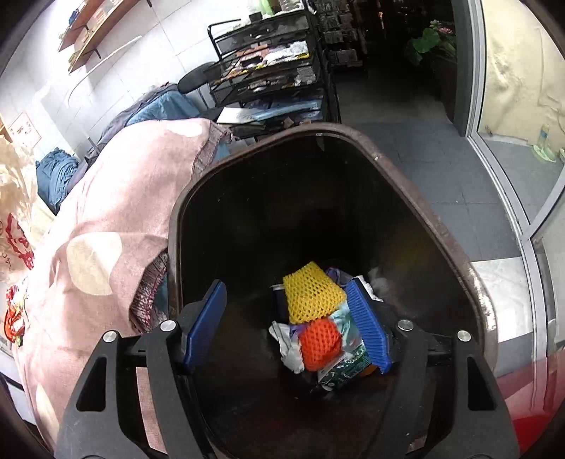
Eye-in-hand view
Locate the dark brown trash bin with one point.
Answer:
column 424, row 212
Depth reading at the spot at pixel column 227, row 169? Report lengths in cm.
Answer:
23.6 cm
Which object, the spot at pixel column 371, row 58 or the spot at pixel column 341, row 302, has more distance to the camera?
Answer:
The spot at pixel column 371, row 58
